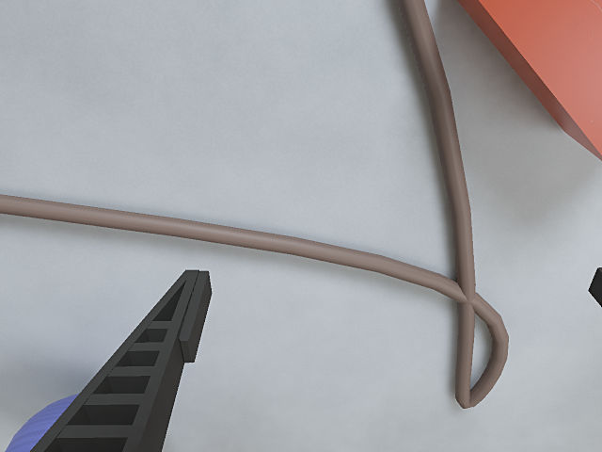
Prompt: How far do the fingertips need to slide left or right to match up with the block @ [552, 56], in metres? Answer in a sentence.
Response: Lining my fingers up with the block @ [552, 56] takes a sideways move of 0.038 metres to the right.

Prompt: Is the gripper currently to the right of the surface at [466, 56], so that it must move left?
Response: Nope

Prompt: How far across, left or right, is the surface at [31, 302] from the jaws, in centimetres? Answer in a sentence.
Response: Compared with the fingertips, the surface at [31, 302] sits off to the side by 13.9 centimetres to the left.

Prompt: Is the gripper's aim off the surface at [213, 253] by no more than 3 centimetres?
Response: Nope

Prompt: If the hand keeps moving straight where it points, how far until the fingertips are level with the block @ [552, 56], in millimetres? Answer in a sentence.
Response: Counting only the direction the gripper points, the block @ [552, 56] is ahead of the jaw tips by 32 millimetres.

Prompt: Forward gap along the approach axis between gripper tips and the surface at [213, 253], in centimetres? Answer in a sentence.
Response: The approach-axis offset between the TCP and the surface at [213, 253] is 6.3 centimetres.

